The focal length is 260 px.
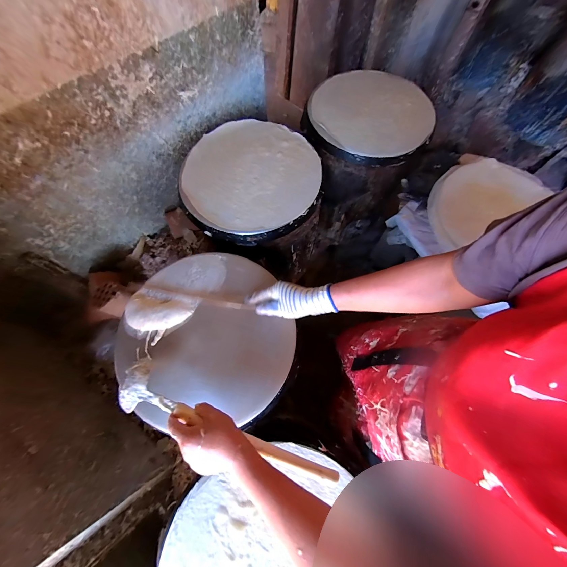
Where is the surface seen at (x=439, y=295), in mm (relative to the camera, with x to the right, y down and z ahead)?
(217, 17, 353)

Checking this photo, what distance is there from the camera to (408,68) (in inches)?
57.99

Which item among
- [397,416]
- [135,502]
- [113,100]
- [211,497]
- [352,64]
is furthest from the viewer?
[352,64]

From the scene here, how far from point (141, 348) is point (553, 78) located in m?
2.011

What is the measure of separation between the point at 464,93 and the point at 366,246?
1.211 metres

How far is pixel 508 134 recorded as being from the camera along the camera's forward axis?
1.386 metres

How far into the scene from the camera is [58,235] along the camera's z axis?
0.751 meters

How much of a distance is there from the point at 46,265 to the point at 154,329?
52.7cm

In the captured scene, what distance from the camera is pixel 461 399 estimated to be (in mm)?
227

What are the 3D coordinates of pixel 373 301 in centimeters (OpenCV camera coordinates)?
(14.5, 2.9, 41.0)

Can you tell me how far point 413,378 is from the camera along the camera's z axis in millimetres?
397

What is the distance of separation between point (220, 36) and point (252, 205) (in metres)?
0.461

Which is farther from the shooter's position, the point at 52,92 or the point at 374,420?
the point at 52,92

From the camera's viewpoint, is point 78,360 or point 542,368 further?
point 78,360

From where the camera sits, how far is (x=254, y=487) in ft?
1.029

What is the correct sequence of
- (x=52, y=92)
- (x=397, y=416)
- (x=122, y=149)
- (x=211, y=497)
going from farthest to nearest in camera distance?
(x=122, y=149), (x=52, y=92), (x=211, y=497), (x=397, y=416)

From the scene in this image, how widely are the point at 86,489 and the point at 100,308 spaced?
45.6 cm

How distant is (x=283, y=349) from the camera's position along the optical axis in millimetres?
517

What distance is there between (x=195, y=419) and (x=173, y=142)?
0.771 metres

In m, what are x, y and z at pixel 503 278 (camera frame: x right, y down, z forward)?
(0.230, -0.005, 0.266)

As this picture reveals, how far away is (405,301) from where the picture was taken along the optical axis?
1.266 feet

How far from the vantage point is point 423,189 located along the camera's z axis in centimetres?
90.0

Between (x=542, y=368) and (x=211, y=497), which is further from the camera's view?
(x=211, y=497)
